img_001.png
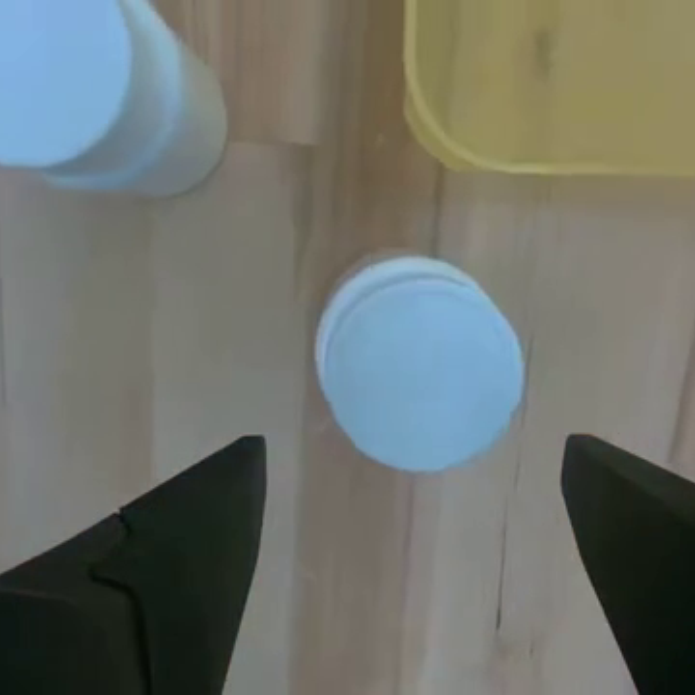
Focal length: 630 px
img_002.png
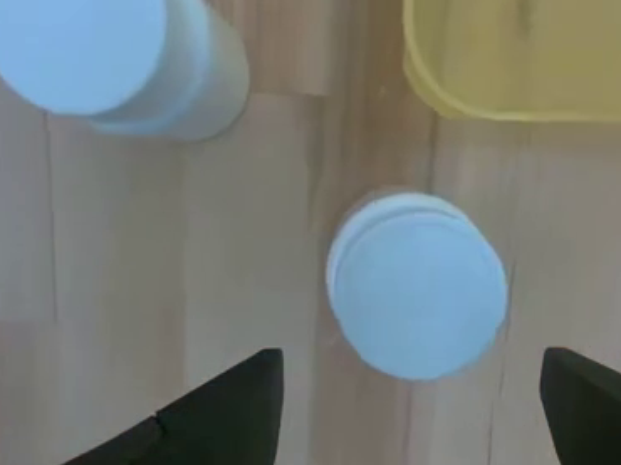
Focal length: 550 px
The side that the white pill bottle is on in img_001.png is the left.
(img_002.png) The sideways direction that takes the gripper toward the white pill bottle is left.
